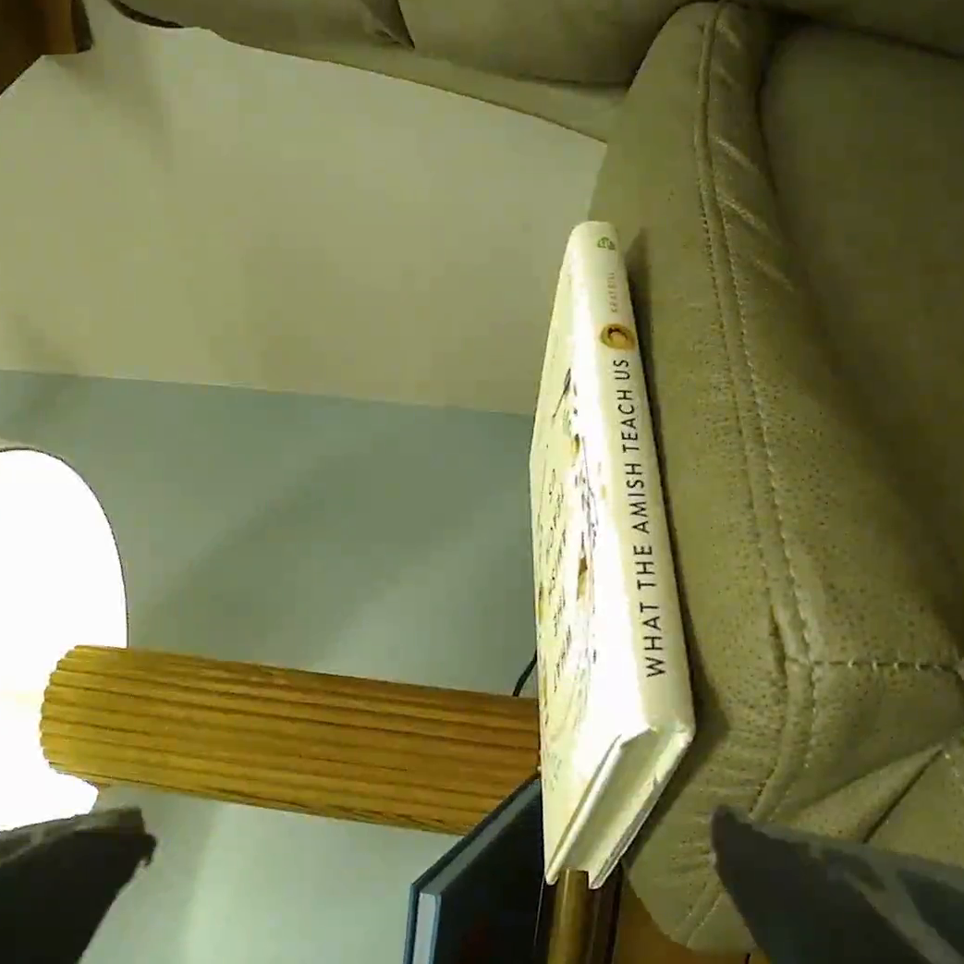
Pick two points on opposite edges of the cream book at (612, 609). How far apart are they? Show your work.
Physical span ≈ 20.7 cm
Edges: (598, 222), (621, 857)
Apparent span = √((621 − 598)² + (857 − 222)²) = 635 px
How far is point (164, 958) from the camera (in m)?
0.99
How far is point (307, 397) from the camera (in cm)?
157.8
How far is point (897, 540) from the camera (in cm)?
19.4
